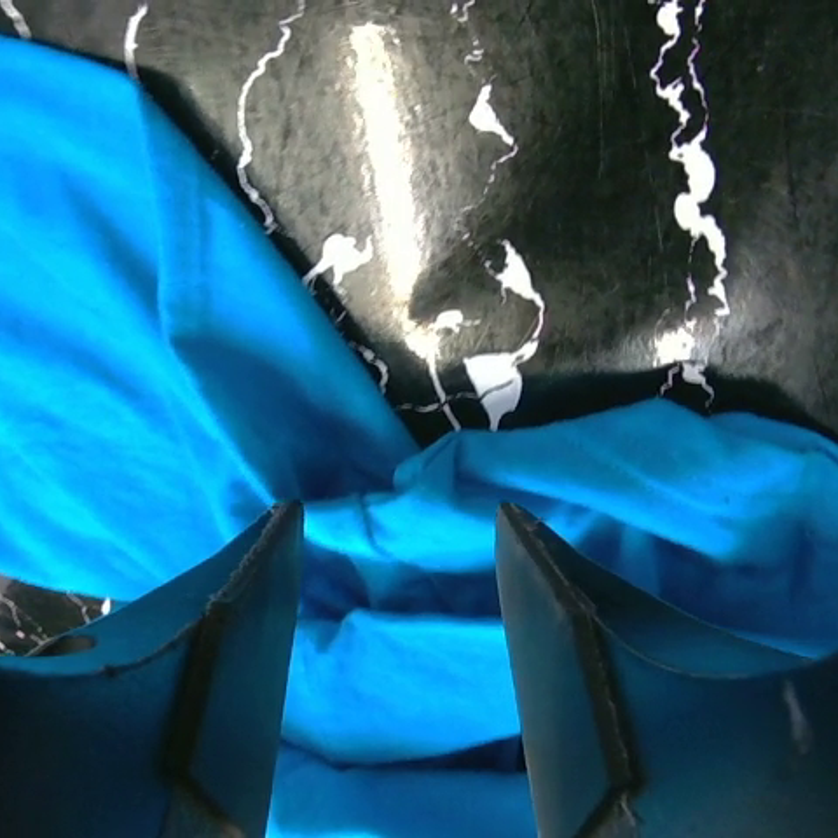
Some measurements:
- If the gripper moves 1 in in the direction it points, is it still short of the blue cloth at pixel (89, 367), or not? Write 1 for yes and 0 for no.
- 1
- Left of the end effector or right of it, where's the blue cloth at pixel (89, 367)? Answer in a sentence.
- Relative to the gripper, the blue cloth at pixel (89, 367) is on the left.
